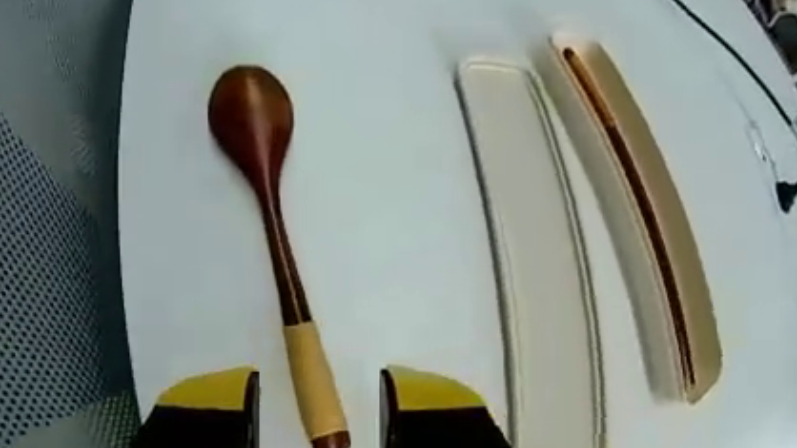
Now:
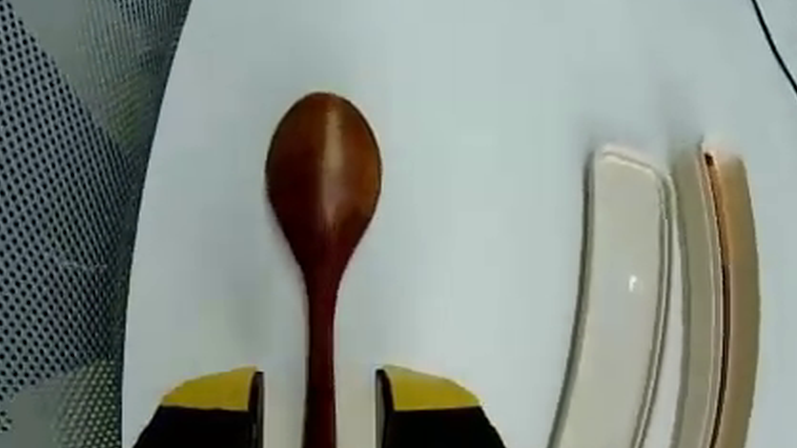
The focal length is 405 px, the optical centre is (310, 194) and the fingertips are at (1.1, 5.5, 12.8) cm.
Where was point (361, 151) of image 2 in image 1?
[275, 95]
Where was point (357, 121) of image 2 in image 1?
[268, 78]
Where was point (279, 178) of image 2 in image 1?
[220, 122]
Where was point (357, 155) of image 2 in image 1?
[273, 98]
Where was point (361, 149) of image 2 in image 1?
[275, 94]
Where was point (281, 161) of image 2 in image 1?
[219, 105]
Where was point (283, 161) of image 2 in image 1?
[221, 105]
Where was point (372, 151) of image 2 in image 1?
[283, 95]
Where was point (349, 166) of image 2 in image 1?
[268, 104]
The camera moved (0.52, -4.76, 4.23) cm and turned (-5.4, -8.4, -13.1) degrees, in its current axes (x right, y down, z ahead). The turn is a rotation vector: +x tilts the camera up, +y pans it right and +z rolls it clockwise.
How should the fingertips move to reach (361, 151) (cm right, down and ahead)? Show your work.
Same point in image 1: (275, 95)
Lens distortion: small
Corrected for the turn = (275, 95) rotated by (5.4, 8.4, 13.1) degrees = (362, 55)
Shift in y = 55 - 151 = -96 px
Pixels from centre = 55 - 194 = -139 px
Depth = (focal length · move down - pixels from centre · move ahead) / shift = (405 · (-4.76) - (-139) · 4.23) / (-96) = (-1927.8 - (-587.97)) / (-96) = -1339.83 / (-96) = 14.0 cm
Right of the camera = (x - centre x) · depth / focal length = (361 - 310) · 14.0 / 405 = 1.8 cm
Down from the camera = (y - centre y) · depth / focal length = (151 - 194) · 14.0 / 405 = -1.5 cm
Offset = (right, down, depth) - fingertips = (1.8, -1.5, 14.0) - (1.1, 5.5, 12.8) = (0.7, -7.0, 1.2) cm
If I closed now, would that point be between the fingertips? no
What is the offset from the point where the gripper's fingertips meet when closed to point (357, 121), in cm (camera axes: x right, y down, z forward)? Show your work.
Same point in image 1: (268, 78)
Lens distortion: small
Corrected for the turn = (268, 78) rotated by (5.4, 8.4, 13.1) degrees = (359, 36)
Shift in y = 36 - 121 = -85 px
Pixels from centre = 36 - 194 = -158 px
Depth = (focal length · move down - pixels from centre · move ahead) / shift = (405 · (-4.76) - (-158) · 4.23) / (-85) = (-1927.8 - (-668.34)) / (-85) = -1259.46 / (-85) = 14.8 cm
Right of the camera = (x - centre x) · depth / focal length = (357 - 310) · 14.8 / 405 = 1.7 cm
Down from the camera = (y - centre y) · depth / focal length = (121 - 194) · 14.8 / 405 = -2.7 cm
Offset = (right, down, depth) - fingertips = (1.7, -2.7, 14.8) - (1.1, 5.5, 12.8) = (0.6, -8.2, 2.0) cm
If I closed now, would that point be between the fingertips? no
